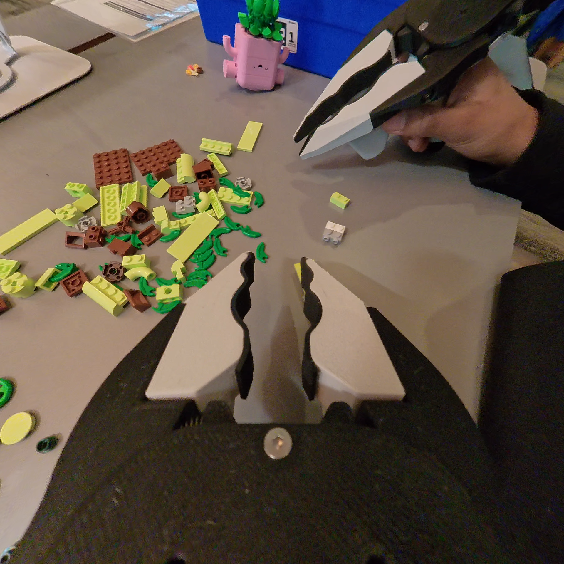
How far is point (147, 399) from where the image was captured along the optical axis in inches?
2.45

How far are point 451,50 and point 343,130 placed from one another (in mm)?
77

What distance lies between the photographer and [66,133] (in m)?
0.256

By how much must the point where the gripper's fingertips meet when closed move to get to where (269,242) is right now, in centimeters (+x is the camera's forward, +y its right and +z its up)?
(5.1, -1.1, 2.0)

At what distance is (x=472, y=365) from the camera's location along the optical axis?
164mm

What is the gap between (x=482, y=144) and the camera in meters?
0.210

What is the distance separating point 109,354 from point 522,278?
1.007ft

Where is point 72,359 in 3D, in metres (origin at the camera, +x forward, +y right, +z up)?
(0.157, -0.139, -0.051)

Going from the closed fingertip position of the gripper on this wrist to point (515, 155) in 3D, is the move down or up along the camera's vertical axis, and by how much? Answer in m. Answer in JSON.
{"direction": "up", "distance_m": 0.100}

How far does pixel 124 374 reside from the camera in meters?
0.068

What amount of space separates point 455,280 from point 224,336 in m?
0.197

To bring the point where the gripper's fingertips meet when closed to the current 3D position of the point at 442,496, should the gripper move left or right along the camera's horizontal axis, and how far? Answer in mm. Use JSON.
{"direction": "right", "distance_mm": 29}

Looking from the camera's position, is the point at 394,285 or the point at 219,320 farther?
the point at 394,285

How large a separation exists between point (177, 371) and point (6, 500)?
0.155 meters

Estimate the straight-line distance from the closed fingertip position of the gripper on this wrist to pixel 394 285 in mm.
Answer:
99

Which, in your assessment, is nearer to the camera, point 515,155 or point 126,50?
point 515,155

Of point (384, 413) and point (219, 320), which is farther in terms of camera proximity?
point (219, 320)

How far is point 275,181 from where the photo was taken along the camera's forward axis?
235mm

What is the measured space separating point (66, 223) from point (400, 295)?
0.281m

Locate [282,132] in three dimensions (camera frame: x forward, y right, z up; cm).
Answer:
(27.0, 0.1, 17.1)

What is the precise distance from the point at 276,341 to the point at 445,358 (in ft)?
0.389

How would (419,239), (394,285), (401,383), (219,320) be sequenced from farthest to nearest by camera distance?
(419,239)
(394,285)
(219,320)
(401,383)

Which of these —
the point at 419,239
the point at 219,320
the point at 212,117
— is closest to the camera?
the point at 219,320

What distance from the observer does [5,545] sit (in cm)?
11.7

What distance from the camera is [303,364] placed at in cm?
15.4

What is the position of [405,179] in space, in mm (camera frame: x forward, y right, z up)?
(243, 127, 106)

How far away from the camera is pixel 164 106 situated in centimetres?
28.4
